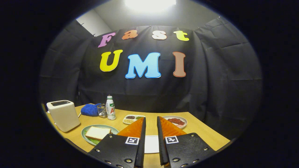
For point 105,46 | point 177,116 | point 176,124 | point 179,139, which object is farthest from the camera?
point 105,46

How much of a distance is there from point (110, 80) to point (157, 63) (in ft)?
1.80

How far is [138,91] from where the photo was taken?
0.72 meters

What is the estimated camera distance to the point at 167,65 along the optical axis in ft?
2.36

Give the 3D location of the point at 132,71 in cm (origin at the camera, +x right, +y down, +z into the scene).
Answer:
(-19.8, -17.6, 73.7)

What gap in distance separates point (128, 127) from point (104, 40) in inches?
52.86

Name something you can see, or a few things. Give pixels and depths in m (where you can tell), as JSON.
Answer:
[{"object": "table", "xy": [205, 133], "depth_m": 0.271}, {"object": "toaster", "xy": [63, 114]}]

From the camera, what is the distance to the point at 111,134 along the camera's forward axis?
0.209 feet

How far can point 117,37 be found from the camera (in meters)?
0.80

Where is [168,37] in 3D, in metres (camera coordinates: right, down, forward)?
(0.203, -0.695, 0.740)

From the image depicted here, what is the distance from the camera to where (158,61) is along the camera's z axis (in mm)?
724

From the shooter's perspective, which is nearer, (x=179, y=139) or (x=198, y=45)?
(x=179, y=139)

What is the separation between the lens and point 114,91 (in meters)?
0.74

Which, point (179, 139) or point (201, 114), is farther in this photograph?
point (201, 114)

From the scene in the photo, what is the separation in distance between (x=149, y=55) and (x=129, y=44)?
0.33m

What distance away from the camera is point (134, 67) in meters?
0.74

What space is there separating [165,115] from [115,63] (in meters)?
0.80

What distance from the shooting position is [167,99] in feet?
2.37
